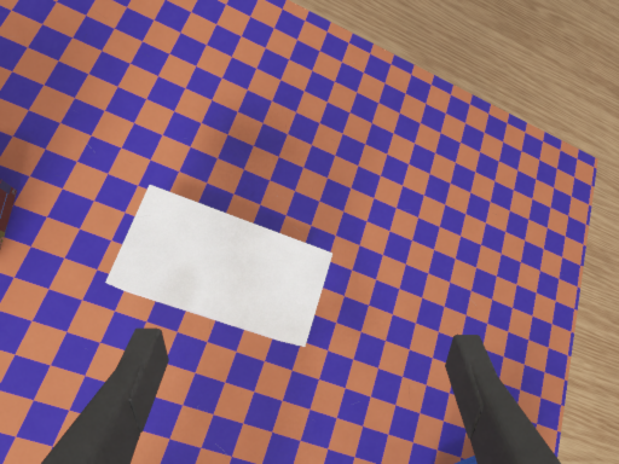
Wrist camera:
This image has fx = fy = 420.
Depth-wise, the spot at pixel (202,59) exceeds the block @ (220,267) by 0.099 metres.
The camera sees the spot at pixel (67,239) at a depth of 0.273 metres.
The range from the camera to the spot at pixel (325,282) is 0.316 metres.
